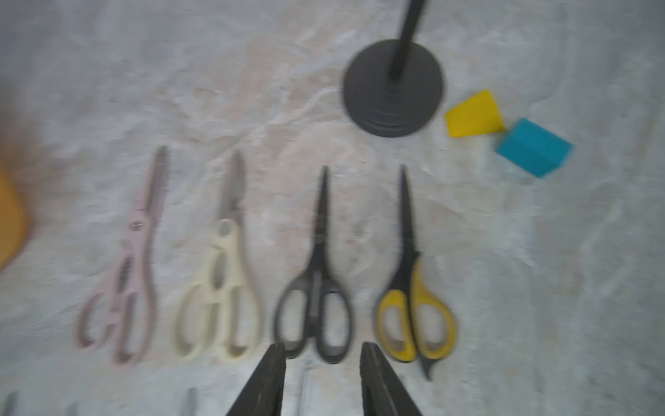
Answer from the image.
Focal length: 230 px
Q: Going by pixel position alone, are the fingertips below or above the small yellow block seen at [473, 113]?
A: In the picture, the fingertips are below the small yellow block seen at [473, 113].
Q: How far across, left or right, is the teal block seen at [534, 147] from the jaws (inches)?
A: Close to 8 inches to the right.
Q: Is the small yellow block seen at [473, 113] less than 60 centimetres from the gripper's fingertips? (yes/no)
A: Yes.
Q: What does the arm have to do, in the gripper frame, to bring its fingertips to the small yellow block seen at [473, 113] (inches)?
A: Move 6 inches to the right, 3 inches up and 8 inches forward.
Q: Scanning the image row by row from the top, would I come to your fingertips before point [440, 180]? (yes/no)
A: No.
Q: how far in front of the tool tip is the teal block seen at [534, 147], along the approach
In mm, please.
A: 165 millimetres from the fingertips.
